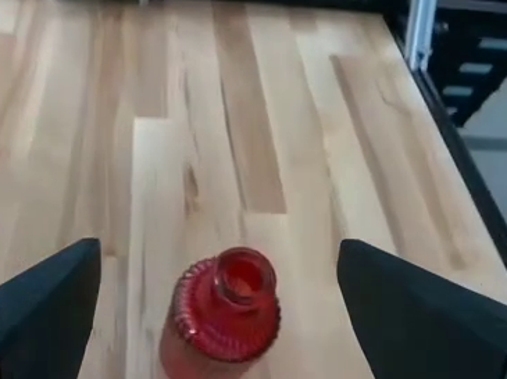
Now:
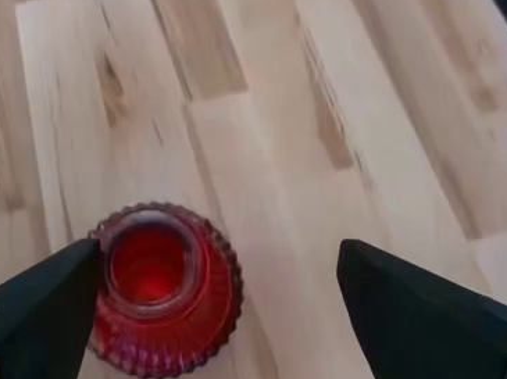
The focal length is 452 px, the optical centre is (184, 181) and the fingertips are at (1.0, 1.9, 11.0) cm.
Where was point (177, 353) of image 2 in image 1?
[238, 341]
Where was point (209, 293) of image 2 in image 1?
[266, 310]
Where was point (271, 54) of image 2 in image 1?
[306, 193]
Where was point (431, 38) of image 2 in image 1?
[422, 208]
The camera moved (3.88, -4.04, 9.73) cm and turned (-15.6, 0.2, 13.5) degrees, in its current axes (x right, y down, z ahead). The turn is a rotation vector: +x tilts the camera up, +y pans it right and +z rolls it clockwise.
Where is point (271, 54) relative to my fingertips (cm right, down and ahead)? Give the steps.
In image 1: (306, 193)
Lens distortion: small
With the camera's turn undone = (306, 193) rotated by (15.6, -0.2, -13.5) degrees = (294, 38)
Disparity in x = 294 - 271 = 23 px
Pixels from centre = 294 - 184 = 110 px
Depth = (focal length * move right - pixels from centre * move ahead) / disparity = (452 * 3.88 - 110 * 9.73) / 23 = (1753.76 - 1070.3) / 23 = 683.46 / 23 = 29.7 cm
Right of the camera = (x - centre x) * depth / focal length = (271 - 184) * 29.7 / 452 = 5.7 cm
Down from the camera = (y - centre y) * depth / focal length = (54 - 181) * 29.7 / 452 = -8.3 cm
From the fingertips = (right, down, depth) - fingertips = (5.7, -8.3, 29.7) - (1.0, 1.9, 11.0) = (4.7, -10.2, 18.7) cm
Between the fingers? no
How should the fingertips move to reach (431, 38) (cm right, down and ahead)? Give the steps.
In image 1: (422, 208)
Lens distortion: small
With the camera's turn undone = (422, 208) rotated by (15.6, -0.2, -13.5) degrees = (414, 26)
Disparity in x = 414 - 431 = -17 px
Pixels from centre = 414 - 184 = 230 px
Depth = (focal length * move right - pixels from centre * move ahead) / disparity = (452 * 3.88 - 230 * 9.73) / (-17) = (1753.76 - 2237.9) / (-17) = -484.14 / (-17) = 28.5 cm
Right of the camera ≈ 15.7 cm
Down from the camera ≈ -9.2 cm
From the fingertips = (right, down, depth) - fingertips = (15.7, -9.2, 28.5) - (1.0, 1.9, 11.0) = (14.7, -11.1, 17.5) cm
Between the fingers? no
